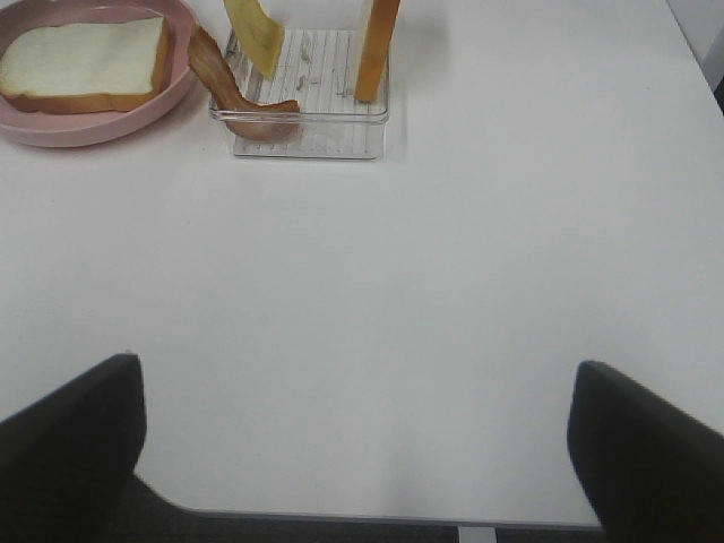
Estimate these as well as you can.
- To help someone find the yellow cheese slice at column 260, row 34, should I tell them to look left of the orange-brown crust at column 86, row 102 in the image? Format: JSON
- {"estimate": "no"}
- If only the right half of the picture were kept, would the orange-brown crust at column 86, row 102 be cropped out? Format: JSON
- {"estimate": "yes"}
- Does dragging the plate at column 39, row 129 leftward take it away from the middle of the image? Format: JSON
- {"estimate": "yes"}
